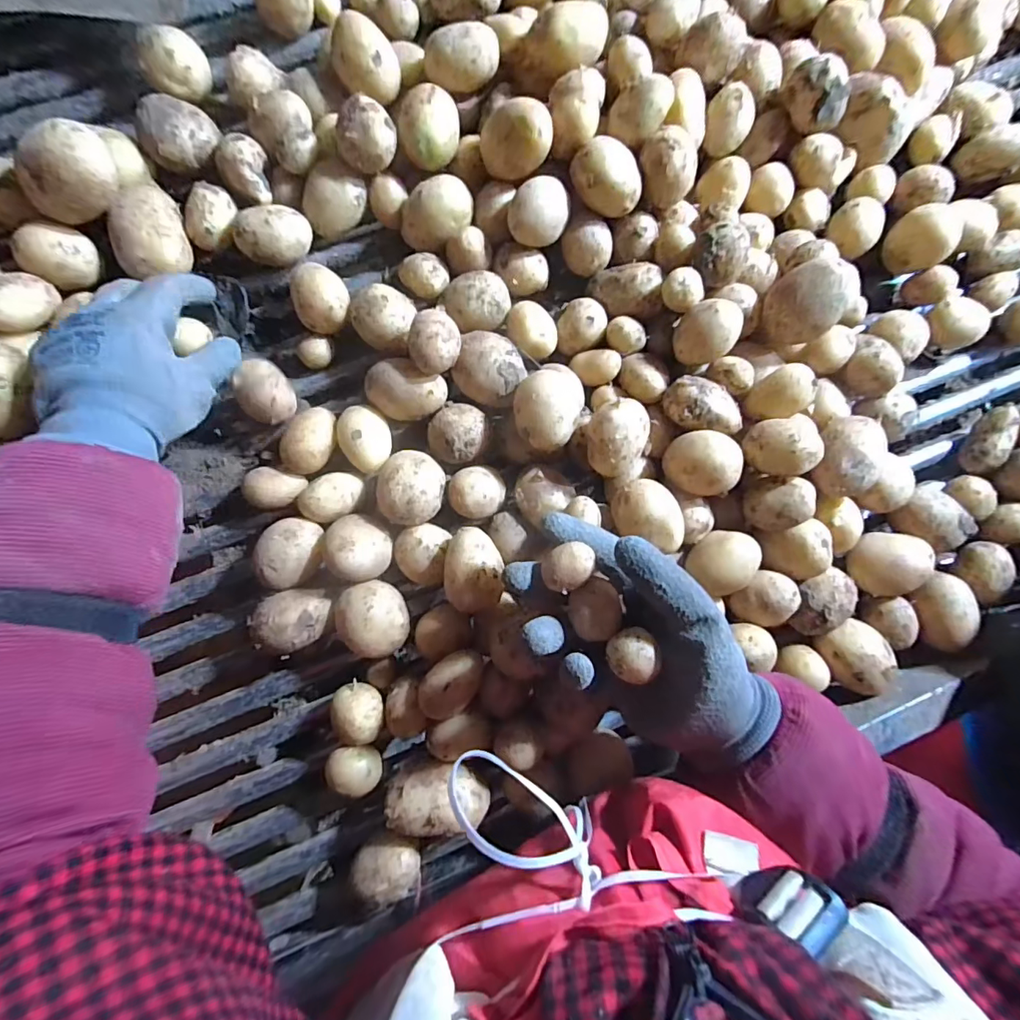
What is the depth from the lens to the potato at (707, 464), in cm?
35.6
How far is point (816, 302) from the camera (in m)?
0.339
